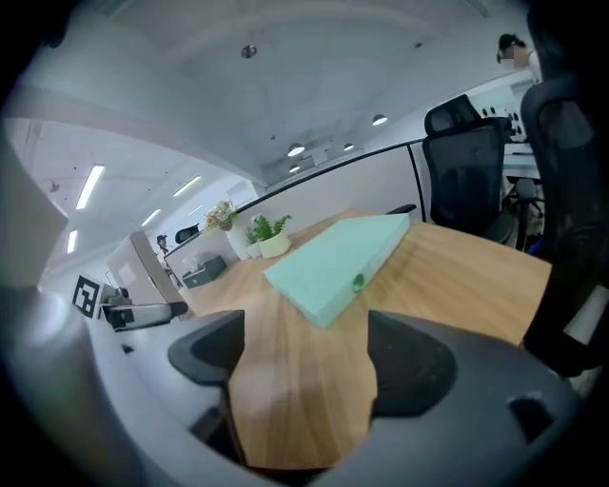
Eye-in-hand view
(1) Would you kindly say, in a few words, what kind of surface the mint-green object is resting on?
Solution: A wooden tabletop
(2) Estimate the camera's range to the surface at column 349, row 143. No need to be exact.
Solution: approx. 5310mm
(3) Estimate the distance from the camera to the case seen at column 332, row 262. No need to be exact.
Solution: approx. 274mm
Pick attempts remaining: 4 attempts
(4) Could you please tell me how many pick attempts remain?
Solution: There are 4 pick attempts remaining.
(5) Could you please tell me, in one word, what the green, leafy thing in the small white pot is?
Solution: Plant
(6) distance from camera to the surface at column 254, row 321? No need to be exact.
Solution: approx. 249mm
(7) Tell me if the surface at column 174, row 188 is nearer to the camera than 1000mm. Write 1 for yes and 0 for no.
Solution: 0
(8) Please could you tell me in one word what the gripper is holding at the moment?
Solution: Nothing
